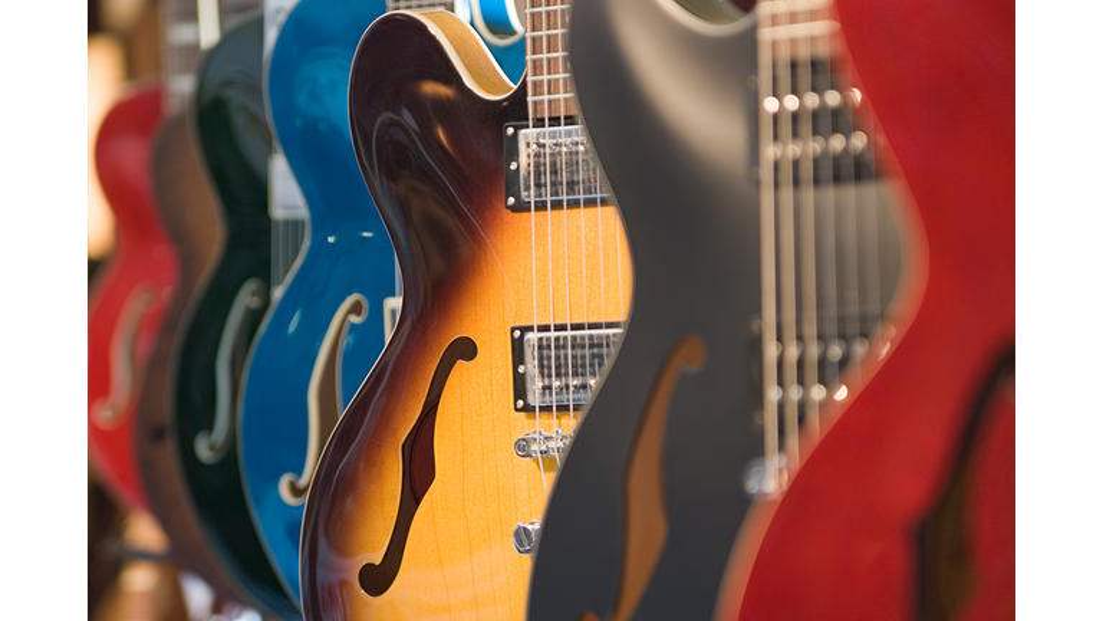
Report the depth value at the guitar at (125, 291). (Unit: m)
1.57 meters.
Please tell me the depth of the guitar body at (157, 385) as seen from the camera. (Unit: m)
1.56 meters.
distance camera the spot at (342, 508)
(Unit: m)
1.40 meters.
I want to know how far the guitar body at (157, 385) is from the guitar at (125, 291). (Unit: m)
0.11 meters.
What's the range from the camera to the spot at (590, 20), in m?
1.28 meters.
